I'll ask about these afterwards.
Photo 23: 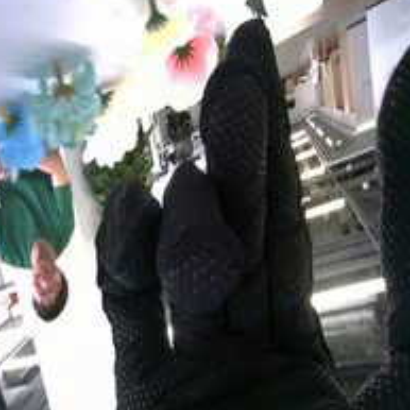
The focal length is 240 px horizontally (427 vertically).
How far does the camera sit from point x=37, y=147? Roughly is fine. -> 19 cm
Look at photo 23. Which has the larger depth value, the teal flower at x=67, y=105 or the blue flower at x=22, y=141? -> The blue flower
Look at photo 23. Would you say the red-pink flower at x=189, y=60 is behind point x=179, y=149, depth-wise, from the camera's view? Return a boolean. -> False
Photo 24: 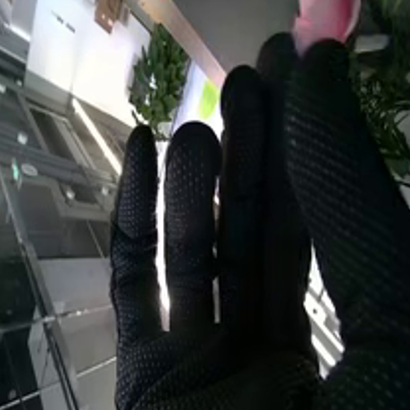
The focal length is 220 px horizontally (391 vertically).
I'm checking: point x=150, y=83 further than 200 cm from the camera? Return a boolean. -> True
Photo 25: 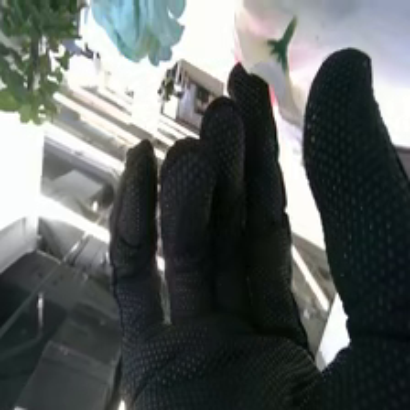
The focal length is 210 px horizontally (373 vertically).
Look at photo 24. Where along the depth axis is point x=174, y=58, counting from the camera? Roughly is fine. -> 267 cm
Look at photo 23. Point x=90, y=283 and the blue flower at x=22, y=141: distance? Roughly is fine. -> 312 cm
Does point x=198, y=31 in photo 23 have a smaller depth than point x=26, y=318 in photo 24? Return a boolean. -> True
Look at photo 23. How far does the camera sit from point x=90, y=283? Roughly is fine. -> 298 cm
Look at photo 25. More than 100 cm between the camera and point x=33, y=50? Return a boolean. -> True
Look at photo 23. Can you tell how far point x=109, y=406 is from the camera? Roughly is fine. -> 304 cm
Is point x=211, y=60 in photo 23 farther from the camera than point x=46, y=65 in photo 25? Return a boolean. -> False
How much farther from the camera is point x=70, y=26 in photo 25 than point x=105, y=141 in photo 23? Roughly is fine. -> 218 cm
